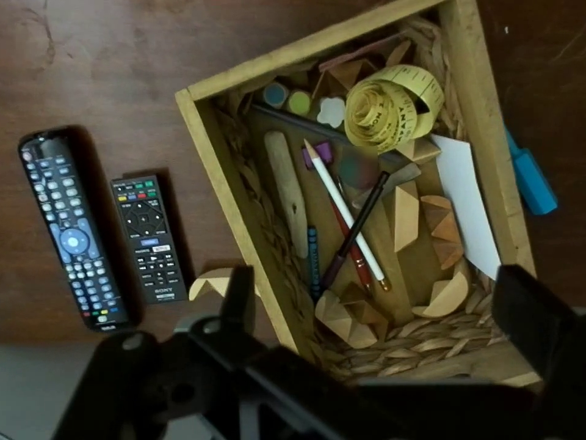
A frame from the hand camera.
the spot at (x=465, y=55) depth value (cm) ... 30
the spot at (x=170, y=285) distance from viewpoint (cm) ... 45
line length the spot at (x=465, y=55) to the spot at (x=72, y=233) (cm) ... 37
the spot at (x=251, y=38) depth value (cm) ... 39
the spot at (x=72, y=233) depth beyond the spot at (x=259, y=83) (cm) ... 7
